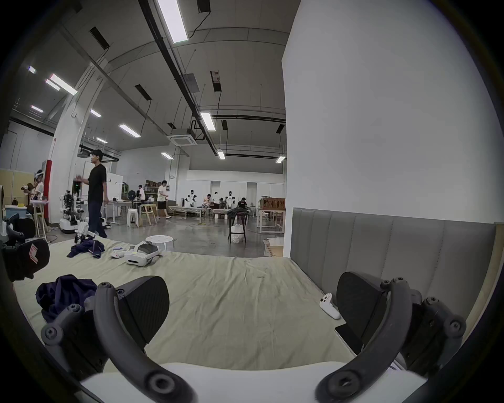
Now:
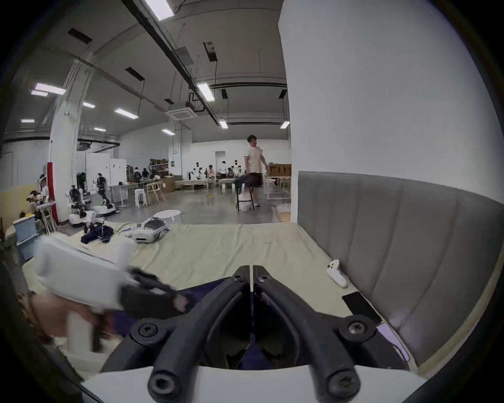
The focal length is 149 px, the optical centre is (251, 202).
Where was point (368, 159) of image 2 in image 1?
[361, 198]
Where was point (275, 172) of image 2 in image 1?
[268, 206]
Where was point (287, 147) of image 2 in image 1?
[281, 181]
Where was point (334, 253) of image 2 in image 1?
[326, 287]
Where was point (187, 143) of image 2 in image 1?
[184, 170]
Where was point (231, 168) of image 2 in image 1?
[224, 198]
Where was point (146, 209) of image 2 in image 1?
[137, 230]
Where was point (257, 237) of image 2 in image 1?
[250, 271]
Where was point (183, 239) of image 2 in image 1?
[175, 267]
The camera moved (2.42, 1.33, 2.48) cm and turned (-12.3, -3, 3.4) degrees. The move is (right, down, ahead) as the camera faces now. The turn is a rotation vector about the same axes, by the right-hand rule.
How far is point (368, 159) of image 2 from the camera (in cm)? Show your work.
Match in image 1: (361, 198)
Lens distortion: too large to triangulate
Depth: about 37.5 cm
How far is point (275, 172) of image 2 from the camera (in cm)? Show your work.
Match in image 1: (268, 206)
Lens distortion: small
Without the rotation = (268, 206) rotated by (12.3, 3, -3.4) degrees = (276, 172)
Shift in x = 276 - 275 = 1 px, too small to triangulate
Depth: about 424.4 cm
